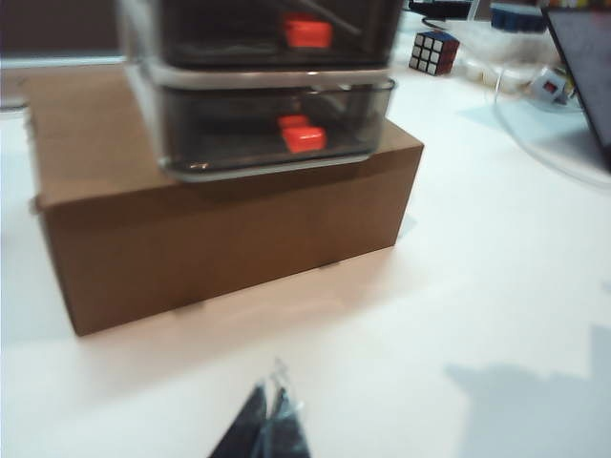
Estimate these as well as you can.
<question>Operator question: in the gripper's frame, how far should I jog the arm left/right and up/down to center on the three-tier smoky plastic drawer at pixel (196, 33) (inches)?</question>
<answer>left: 1.8 inches / up: 2.4 inches</answer>
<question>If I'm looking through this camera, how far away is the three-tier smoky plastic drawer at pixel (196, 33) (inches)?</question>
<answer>7.7 inches</answer>
